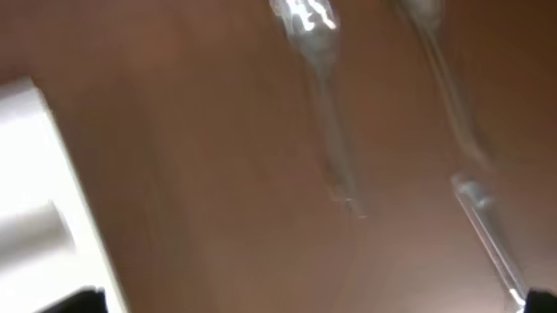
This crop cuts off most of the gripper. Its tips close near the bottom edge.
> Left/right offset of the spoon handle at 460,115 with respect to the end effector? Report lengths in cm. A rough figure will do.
right by 13 cm
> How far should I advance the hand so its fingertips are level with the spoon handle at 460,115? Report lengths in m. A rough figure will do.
roughly 0.28 m
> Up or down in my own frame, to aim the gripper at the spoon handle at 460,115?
down
